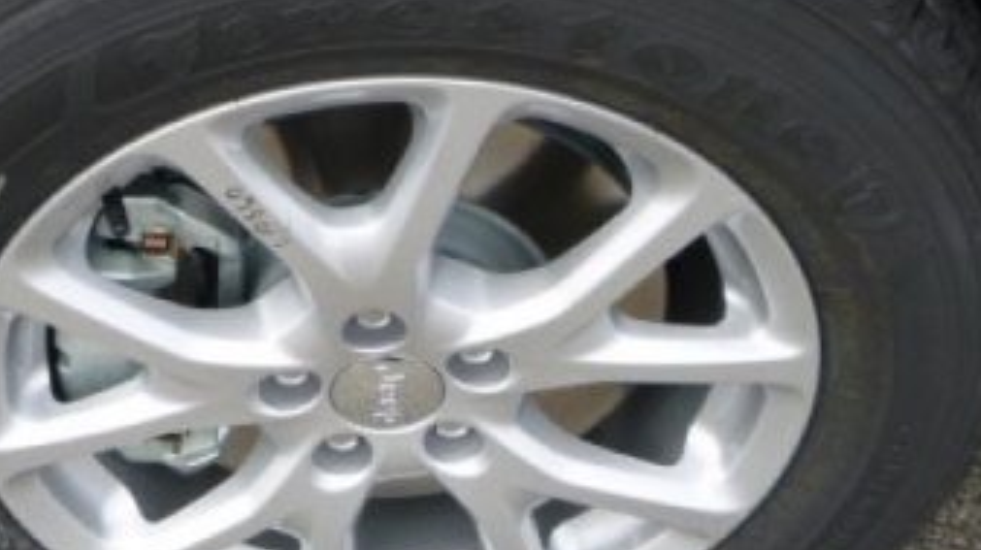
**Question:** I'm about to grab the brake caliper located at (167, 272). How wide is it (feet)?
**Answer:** 0.3 ft.

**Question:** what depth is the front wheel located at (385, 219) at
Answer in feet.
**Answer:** 5.1 ft.

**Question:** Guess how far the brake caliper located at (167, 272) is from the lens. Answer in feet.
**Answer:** 5.5 ft.

